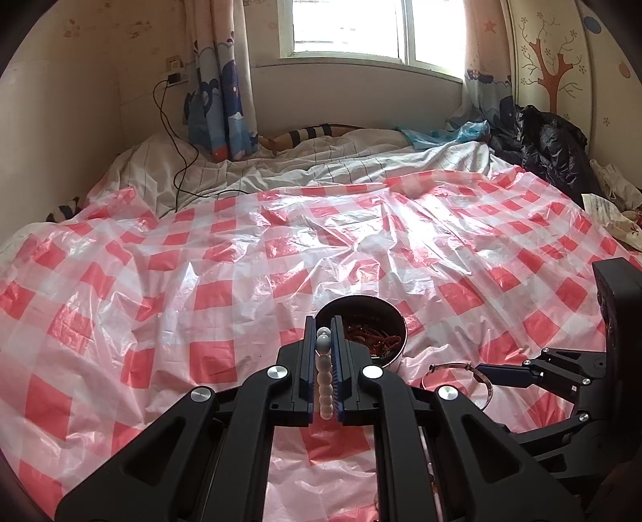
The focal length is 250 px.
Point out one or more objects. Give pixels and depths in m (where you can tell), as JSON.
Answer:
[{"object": "white bead bracelet", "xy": [325, 382]}, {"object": "tin", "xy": [362, 305], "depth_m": 0.274}, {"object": "black cable", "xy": [173, 140]}, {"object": "black jacket", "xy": [553, 148]}]

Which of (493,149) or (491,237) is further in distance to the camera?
(493,149)

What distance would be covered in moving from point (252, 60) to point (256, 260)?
3.042ft

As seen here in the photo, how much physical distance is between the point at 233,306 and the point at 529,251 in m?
0.521

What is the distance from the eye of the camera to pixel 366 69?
873mm

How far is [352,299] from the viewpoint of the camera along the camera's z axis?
0.273 meters

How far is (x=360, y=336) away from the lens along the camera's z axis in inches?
10.29

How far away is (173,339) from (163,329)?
2.3cm

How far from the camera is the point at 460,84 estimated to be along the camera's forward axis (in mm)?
954

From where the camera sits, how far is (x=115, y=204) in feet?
1.374

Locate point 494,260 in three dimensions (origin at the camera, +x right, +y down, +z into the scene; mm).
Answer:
(313, -2, 362)

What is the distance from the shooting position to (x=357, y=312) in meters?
0.277

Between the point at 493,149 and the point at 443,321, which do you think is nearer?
the point at 443,321

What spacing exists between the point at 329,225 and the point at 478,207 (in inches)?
16.18

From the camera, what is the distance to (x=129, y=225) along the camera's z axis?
45.8 cm

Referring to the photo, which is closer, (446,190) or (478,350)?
(478,350)

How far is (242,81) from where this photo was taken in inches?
27.63

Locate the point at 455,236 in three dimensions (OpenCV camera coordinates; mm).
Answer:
(249, -46, 402)
